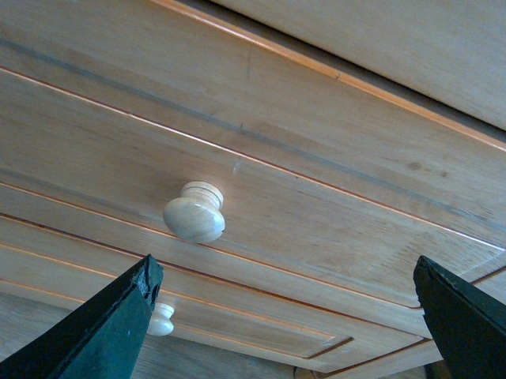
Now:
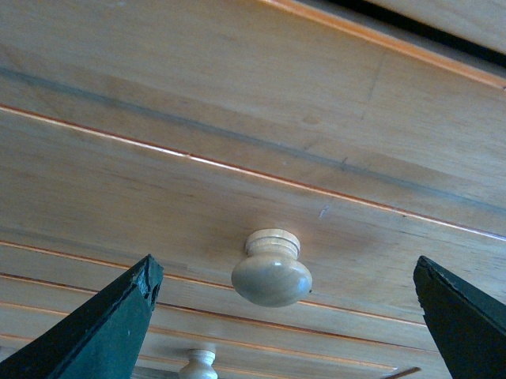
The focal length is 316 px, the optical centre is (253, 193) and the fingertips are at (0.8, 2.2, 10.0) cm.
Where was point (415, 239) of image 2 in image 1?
[310, 199]
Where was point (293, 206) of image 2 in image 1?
[212, 162]
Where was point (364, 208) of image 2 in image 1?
[265, 167]
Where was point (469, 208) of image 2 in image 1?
[345, 174]
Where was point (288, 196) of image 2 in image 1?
[206, 153]
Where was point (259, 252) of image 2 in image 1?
[185, 196]
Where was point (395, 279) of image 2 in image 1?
[305, 237]
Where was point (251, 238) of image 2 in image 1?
[183, 188]
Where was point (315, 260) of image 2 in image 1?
[238, 213]
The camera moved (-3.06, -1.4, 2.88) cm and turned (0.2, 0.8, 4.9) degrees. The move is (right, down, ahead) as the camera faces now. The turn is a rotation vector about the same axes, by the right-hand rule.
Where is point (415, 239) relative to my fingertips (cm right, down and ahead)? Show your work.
In image 1: (310, 199)
Lens distortion: small
Without the rotation = (310, 199) rotated by (-0.2, -0.8, -4.9) degrees = (306, 195)
Shift in x = 306 - 415 = -109 px
Pixels from centre = 306 - 253 = 53 px
Depth = (focal length * move right - pixels from centre * move ahead) / shift = (316 * (-3.06) - 53 * 2.88) / (-109) = (-966.96 - 152.64) / (-109) = -1119.6 / (-109) = 10.3 cm
Right of the camera = (x - centre x) * depth / focal length = (415 - 253) * 10.3 / 316 = 5.3 cm
Down from the camera = (y - centre y) * depth / focal length = (239 - 193) * 10.3 / 316 = 1.5 cm
From the fingertips = (right, down, depth) - fingertips = (5.3, 1.5, 10.3) - (0.8, 2.2, 10.0) = (4.5, -0.7, 0.3) cm
If I closed now, would that point be between the fingertips? maybe
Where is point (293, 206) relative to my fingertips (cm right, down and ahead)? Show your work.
In image 1: (212, 162)
Lens distortion: small
Without the rotation = (212, 162) rotated by (-0.2, -0.8, -4.9) degrees = (205, 167)
Shift in x = 205 - 293 = -88 px
Pixels from centre = 205 - 253 = -48 px
Depth = (focal length * move right - pixels from centre * move ahead) / shift = (316 * (-3.06) - (-48) * 2.88) / (-88) = (-966.96 - (-138.24)) / (-88) = -828.72 / (-88) = 9.4 cm
Right of the camera = (x - centre x) * depth / focal length = (293 - 253) * 9.4 / 316 = 1.2 cm
Down from the camera = (y - centre y) * depth / focal length = (206 - 193) * 9.4 / 316 = 0.4 cm
From the fingertips = (right, down, depth) - fingertips = (1.2, 0.4, 9.4) - (0.8, 2.2, 10.0) = (0.4, -1.8, -0.6) cm
If I closed now, would that point be between the fingertips? no
